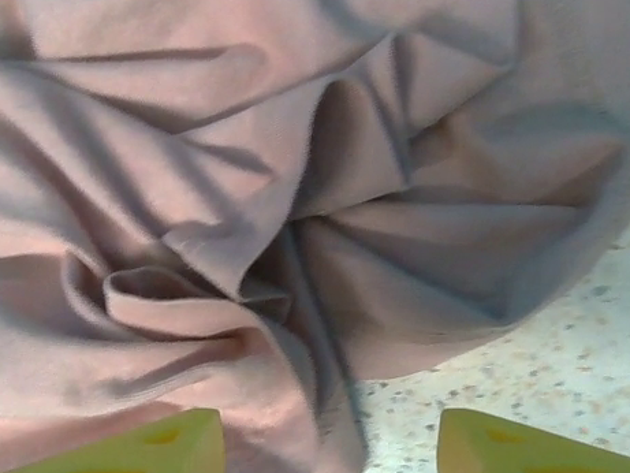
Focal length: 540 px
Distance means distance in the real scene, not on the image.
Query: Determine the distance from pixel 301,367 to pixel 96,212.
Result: 7.5 cm.
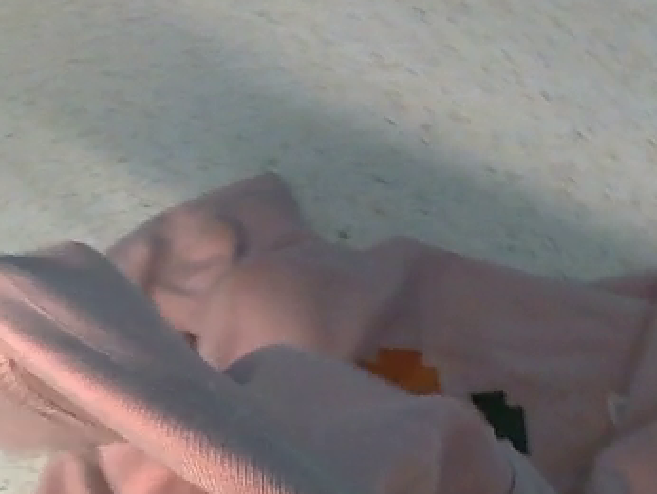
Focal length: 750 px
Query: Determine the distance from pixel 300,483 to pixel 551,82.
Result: 34.1 cm.
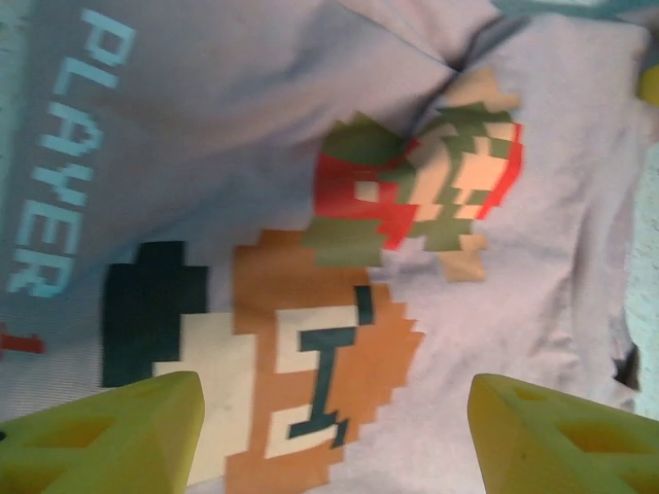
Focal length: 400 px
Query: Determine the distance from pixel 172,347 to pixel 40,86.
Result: 8.8 cm.
